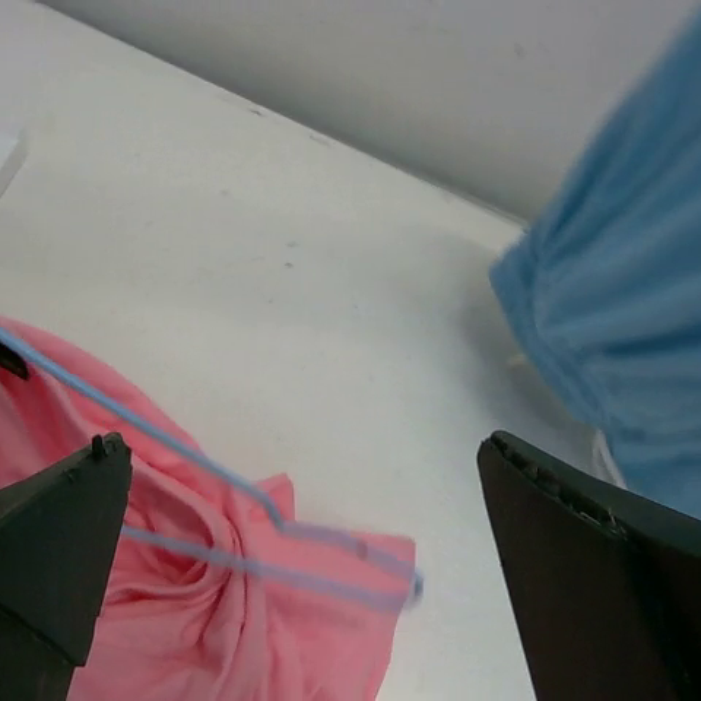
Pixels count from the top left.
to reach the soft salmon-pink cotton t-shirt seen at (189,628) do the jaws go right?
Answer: nope
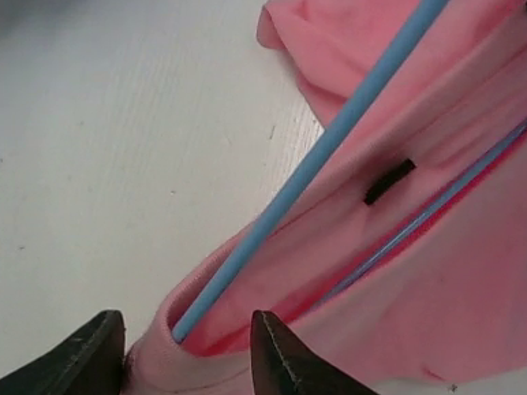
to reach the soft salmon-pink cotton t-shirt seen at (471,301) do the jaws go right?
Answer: yep
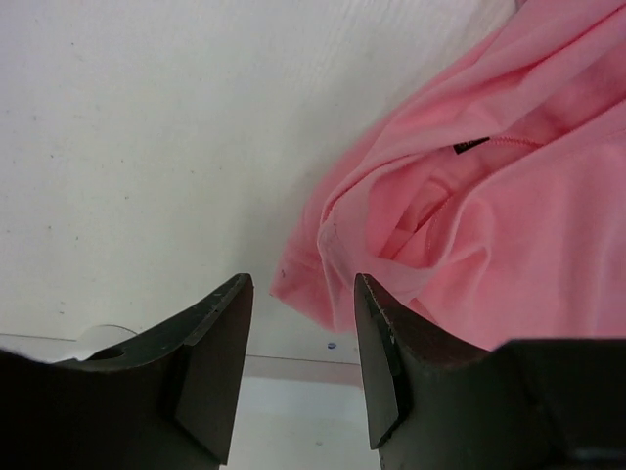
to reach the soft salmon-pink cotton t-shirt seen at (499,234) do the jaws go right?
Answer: yep
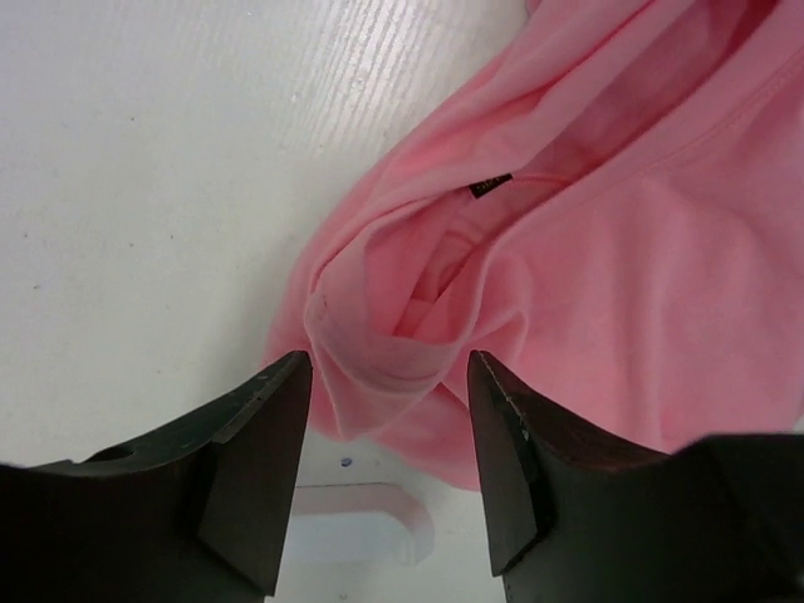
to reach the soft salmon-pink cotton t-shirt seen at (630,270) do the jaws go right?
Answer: yep
